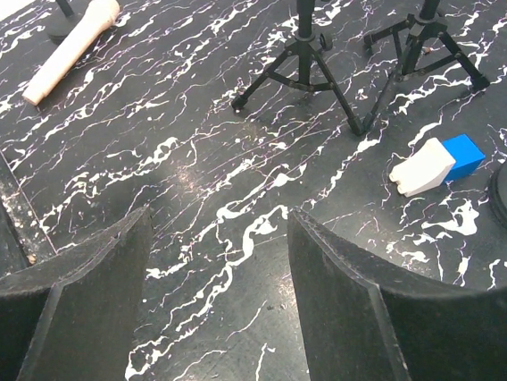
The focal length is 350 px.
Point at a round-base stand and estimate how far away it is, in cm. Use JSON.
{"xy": [59, 25], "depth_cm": 64.9}
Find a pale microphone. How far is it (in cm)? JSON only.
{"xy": [103, 10], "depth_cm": 60.1}
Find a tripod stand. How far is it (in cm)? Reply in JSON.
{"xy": [303, 46], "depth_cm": 38.8}
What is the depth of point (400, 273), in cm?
8.0
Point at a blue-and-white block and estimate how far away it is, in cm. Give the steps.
Position in the image: (452, 159)
Edge pixels: (427, 141), (442, 182)
Apparent size = sqrt((442 - 427)^2 + (182 - 141)^2) = 44 px
Actual size: about 4.5 cm
Distance from the camera = focal length * actual size / apparent size = 350 * 4.5 / 44 = 35.8 cm
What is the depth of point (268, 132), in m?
0.45
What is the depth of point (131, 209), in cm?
42.6
